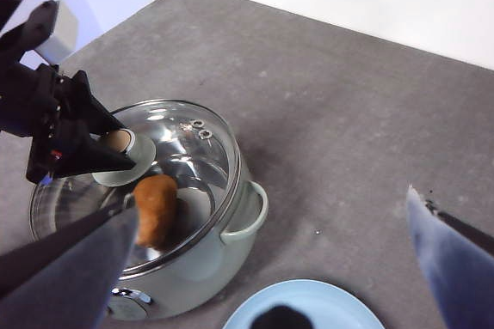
If the right side of the image is trimmed away right up to the gripper, is the lid at pixel x=196, y=147 removed? no
Which of the gripper's sides, left or right, faces the lid at pixel x=196, y=147 from the wrist camera's view? left
